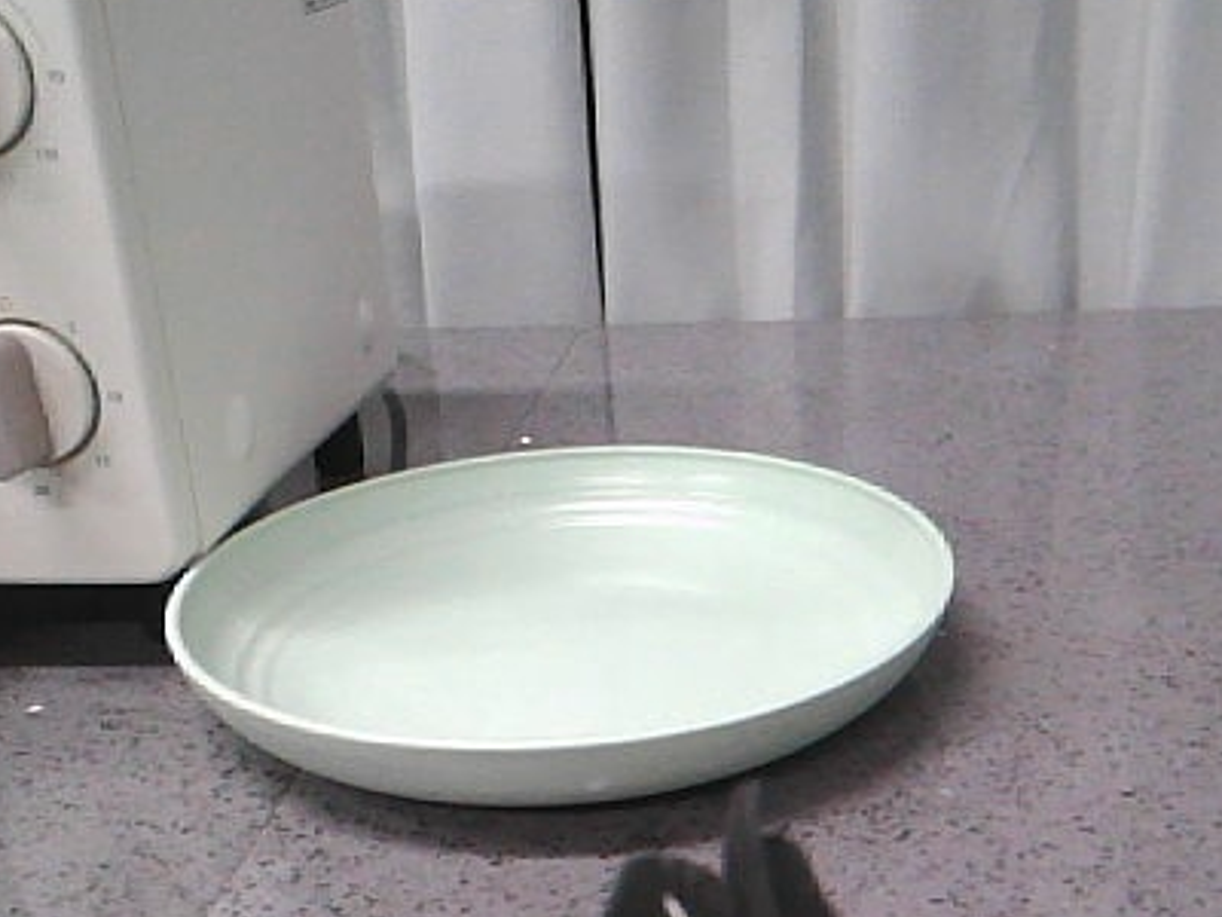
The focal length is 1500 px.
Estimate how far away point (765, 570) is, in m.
0.430
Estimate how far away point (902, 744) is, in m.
0.346
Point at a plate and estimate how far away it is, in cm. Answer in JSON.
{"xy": [563, 606], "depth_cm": 41.9}
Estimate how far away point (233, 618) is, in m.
0.388
